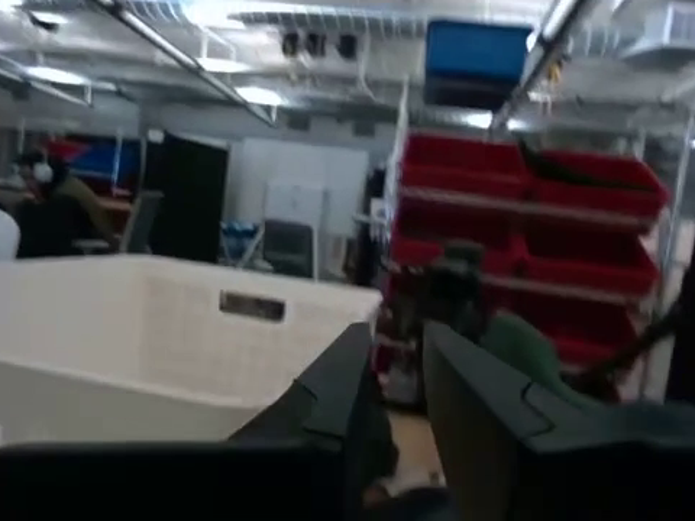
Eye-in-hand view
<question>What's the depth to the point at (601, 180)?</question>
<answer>around 203.6 cm</answer>
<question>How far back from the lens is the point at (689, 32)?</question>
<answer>around 301.4 cm</answer>
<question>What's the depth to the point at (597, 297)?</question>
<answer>around 205.6 cm</answer>
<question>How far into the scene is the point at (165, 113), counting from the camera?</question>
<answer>around 565.7 cm</answer>
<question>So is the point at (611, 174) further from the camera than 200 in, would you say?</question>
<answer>no</answer>
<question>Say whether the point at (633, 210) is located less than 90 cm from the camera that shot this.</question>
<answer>no</answer>
